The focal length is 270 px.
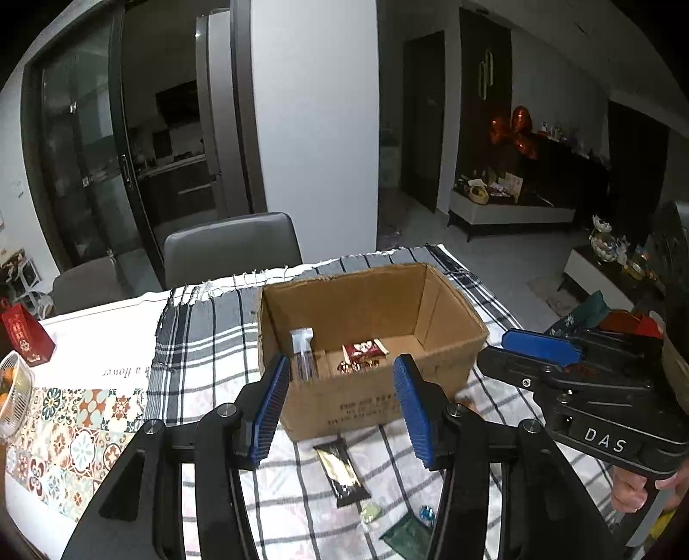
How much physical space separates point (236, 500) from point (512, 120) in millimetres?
3062

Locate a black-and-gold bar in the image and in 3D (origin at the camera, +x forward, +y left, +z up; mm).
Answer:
[342, 472], at (266, -2, -215)

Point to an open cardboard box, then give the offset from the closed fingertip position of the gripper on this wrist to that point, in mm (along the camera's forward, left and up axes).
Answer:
(388, 401), offset (140, -52, -84)

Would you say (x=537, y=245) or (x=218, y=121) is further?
(x=537, y=245)

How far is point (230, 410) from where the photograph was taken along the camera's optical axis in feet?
0.251

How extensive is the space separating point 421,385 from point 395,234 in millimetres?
1769

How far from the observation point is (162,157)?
8.610ft

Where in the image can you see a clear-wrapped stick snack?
(304, 353)

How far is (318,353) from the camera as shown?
1.335 feet

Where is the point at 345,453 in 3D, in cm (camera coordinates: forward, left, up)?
(28.6, -0.5, -19.9)

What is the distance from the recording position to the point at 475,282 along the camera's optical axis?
56.0 cm

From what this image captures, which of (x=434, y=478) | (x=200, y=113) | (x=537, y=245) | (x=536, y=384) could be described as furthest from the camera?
(x=537, y=245)

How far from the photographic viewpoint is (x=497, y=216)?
209.7 cm

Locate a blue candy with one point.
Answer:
(427,514)

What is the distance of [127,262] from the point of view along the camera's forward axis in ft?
4.276

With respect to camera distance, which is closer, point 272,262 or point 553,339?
point 553,339

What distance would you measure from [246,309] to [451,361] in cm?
40.8

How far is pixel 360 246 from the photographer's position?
5.107ft

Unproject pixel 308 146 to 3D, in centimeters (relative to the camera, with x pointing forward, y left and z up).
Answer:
(112.8, 15.8, 70.2)

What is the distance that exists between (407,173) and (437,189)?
0.710 meters

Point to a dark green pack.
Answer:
(407, 539)

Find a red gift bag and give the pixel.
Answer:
(26, 336)

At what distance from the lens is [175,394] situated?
35.3 centimetres
